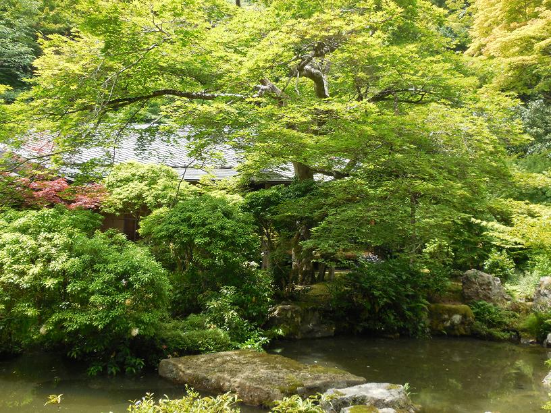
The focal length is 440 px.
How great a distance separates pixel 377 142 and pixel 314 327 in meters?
4.18

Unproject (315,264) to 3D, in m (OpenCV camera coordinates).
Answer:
(1.08, 1.60, 12.02)

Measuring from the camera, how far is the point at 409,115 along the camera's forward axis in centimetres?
905

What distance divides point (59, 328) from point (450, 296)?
915cm

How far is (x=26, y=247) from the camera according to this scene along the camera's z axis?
6.39 meters

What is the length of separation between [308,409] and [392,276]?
6171 millimetres

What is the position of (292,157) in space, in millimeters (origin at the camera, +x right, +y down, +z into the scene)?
(361, -1069, 9562)

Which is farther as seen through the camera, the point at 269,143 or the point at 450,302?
the point at 450,302

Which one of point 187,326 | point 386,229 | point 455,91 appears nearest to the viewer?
point 187,326

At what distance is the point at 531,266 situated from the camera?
12992mm

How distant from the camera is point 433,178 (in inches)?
352

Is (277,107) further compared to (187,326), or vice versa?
(277,107)

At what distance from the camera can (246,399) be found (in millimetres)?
5570

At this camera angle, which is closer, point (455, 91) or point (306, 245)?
point (306, 245)

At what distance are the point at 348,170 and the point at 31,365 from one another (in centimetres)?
721

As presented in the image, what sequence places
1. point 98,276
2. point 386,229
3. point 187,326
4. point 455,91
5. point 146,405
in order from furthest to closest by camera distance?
1. point 455,91
2. point 386,229
3. point 187,326
4. point 98,276
5. point 146,405

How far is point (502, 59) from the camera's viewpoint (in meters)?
14.3

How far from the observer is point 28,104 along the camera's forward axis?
8.81m

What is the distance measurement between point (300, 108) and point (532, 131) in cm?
1202

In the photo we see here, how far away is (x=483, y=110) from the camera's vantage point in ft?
33.6

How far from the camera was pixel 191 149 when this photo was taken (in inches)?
429

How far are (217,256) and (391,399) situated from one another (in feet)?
12.9

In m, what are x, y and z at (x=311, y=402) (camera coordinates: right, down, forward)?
(0.38, 2.05, 4.58)
